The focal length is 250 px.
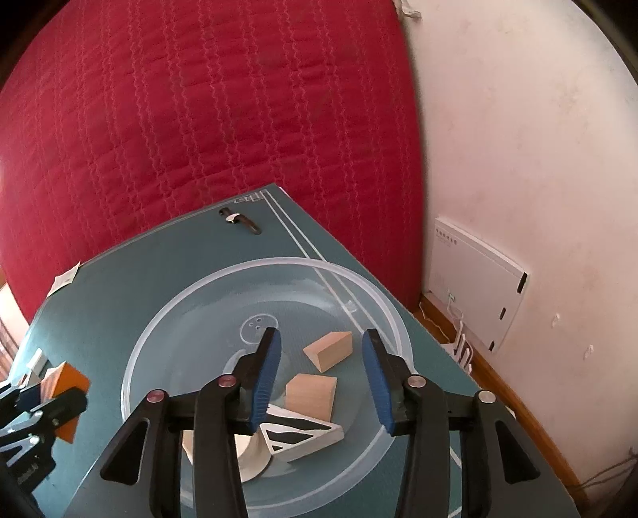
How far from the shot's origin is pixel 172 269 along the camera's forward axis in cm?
33.7

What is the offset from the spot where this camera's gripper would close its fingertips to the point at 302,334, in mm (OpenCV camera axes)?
(-16, 17, 75)

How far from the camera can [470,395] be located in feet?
0.434

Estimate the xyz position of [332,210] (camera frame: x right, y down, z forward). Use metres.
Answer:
(0.037, -0.173, 0.696)

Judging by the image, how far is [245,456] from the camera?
10.6 centimetres

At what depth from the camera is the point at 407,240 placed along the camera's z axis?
2.783 feet

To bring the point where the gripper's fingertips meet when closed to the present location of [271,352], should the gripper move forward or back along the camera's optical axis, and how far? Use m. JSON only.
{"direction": "back", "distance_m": 0.030}

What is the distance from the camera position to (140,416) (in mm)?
51

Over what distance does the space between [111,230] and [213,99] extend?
445mm

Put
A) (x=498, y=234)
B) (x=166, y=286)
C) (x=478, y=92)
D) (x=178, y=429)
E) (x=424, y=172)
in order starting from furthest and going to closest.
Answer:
(x=424, y=172) > (x=498, y=234) > (x=478, y=92) > (x=166, y=286) > (x=178, y=429)

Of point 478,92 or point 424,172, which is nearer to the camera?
point 478,92

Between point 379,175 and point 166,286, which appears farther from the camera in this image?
point 379,175

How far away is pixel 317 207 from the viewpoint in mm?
675

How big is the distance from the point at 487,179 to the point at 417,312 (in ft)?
2.276

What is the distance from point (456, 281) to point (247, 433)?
2.826 ft

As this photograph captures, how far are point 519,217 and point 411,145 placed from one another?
15.79 inches

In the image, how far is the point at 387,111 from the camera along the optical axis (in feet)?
1.954

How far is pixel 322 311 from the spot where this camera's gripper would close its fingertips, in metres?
0.092

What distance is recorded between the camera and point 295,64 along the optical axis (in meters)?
0.460

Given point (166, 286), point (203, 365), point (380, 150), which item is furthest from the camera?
point (380, 150)

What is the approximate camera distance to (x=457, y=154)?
1.923ft

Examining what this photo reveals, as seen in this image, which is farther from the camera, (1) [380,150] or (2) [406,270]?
(2) [406,270]

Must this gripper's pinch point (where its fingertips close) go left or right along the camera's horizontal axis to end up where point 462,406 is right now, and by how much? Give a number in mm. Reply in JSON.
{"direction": "right", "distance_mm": 48}

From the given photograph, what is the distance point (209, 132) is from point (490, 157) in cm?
71.5

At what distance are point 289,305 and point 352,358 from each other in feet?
0.272

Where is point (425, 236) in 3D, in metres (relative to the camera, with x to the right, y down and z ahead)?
(0.401, -0.131, 0.872)

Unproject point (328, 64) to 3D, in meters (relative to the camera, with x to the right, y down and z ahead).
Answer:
(0.023, -0.545, 0.480)
